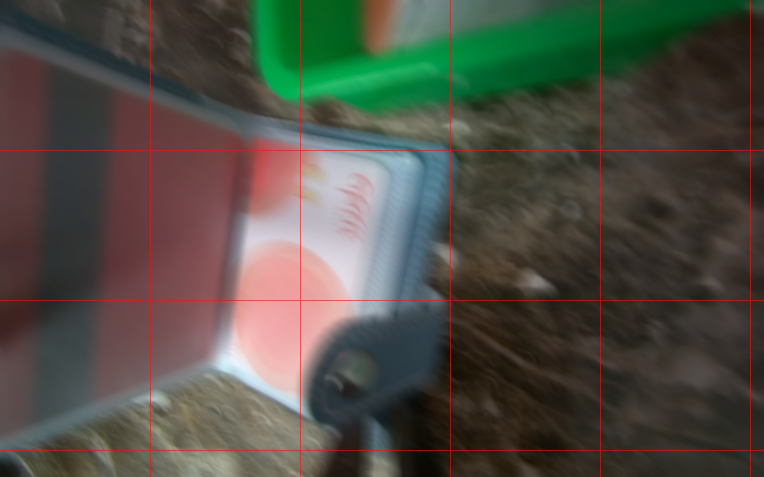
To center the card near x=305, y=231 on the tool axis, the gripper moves 2.6 centimeters left and 5.0 centimeters up.
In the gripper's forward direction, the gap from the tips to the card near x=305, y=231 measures 2.2 centimeters.
